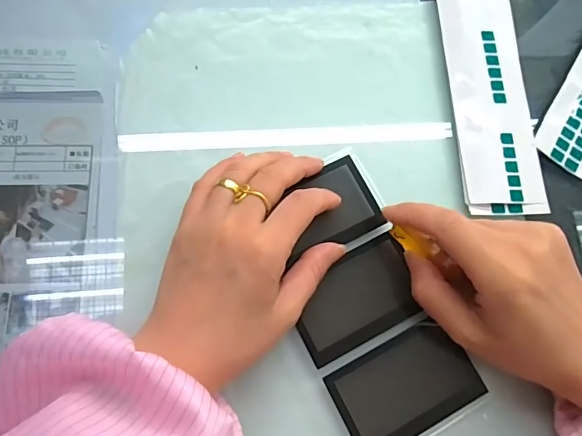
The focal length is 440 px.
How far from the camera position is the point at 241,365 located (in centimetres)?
23.5

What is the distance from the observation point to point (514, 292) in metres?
0.230

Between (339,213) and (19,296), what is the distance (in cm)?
20.8

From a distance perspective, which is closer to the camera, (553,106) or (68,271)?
(68,271)

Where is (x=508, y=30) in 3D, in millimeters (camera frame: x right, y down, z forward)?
(161, -140, 330)

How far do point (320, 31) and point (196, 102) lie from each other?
0.356 ft

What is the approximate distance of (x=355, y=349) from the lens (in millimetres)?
282

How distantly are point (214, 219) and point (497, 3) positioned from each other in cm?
27.8

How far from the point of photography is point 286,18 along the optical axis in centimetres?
32.3

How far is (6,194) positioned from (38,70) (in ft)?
0.303

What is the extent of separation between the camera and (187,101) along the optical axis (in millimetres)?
306

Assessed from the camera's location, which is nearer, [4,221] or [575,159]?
[4,221]

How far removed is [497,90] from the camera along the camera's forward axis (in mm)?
318

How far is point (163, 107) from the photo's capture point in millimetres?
302

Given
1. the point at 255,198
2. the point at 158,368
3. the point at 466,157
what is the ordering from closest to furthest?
1. the point at 158,368
2. the point at 255,198
3. the point at 466,157

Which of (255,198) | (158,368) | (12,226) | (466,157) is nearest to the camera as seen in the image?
(158,368)

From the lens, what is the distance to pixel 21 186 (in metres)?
0.276

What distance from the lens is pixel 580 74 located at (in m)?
0.332

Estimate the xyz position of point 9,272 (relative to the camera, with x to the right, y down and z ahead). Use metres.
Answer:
(-0.175, 0.034, 0.264)

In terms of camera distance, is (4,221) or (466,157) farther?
(466,157)

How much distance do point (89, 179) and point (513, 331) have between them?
0.262 metres

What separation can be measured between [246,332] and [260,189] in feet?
0.252

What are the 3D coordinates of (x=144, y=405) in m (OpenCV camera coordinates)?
(-0.067, 0.085, 0.205)
